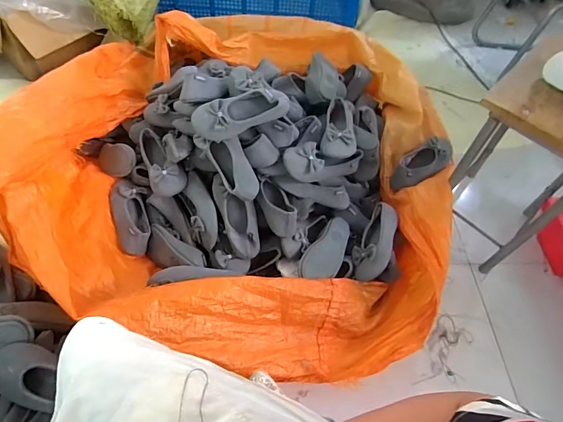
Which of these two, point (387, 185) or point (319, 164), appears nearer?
point (319, 164)

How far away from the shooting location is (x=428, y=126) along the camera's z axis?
1236 mm

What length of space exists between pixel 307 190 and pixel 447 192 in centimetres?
38.1

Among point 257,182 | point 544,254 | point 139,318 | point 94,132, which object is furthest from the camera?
point 544,254

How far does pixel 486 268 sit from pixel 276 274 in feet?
2.074

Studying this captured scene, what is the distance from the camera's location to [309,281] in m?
0.909

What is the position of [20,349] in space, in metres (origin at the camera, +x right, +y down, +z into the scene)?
(-0.496, 0.262, 0.721)

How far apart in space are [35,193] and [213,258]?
42.5 centimetres

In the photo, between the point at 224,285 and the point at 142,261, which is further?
the point at 142,261

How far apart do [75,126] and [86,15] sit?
0.565m

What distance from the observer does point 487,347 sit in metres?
1.014

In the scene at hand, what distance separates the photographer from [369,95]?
137.9 centimetres

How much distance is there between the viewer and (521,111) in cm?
80.8

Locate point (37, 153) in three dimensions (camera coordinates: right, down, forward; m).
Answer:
(-0.550, -0.129, 0.859)

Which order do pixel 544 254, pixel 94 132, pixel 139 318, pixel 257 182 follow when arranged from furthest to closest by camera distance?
pixel 544 254
pixel 94 132
pixel 257 182
pixel 139 318

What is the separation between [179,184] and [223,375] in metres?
0.600

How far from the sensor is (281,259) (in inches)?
41.05

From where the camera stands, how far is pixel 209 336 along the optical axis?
2.648 ft

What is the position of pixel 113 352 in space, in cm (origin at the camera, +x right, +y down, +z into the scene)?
(-22.7, 19.1, 51.2)

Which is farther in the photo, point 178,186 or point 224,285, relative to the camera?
point 178,186

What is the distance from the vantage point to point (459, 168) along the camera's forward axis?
100.4cm

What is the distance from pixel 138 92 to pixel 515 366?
1.387m

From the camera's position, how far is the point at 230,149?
0.931 metres
